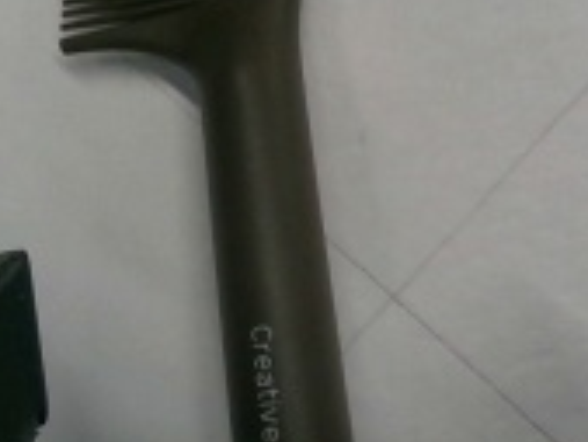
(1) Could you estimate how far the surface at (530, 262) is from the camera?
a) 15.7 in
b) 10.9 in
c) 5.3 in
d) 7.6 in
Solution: c) 5.3 in
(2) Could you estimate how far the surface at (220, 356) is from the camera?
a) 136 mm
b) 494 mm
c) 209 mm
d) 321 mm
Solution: a) 136 mm
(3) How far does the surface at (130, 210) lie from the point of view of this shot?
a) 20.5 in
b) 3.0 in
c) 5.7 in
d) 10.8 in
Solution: c) 5.7 in
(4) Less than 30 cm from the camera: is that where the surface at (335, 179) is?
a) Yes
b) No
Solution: a) Yes
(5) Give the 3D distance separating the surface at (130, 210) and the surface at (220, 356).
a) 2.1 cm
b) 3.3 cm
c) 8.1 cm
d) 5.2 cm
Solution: b) 3.3 cm
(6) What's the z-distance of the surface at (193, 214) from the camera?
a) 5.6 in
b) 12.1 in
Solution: a) 5.6 in
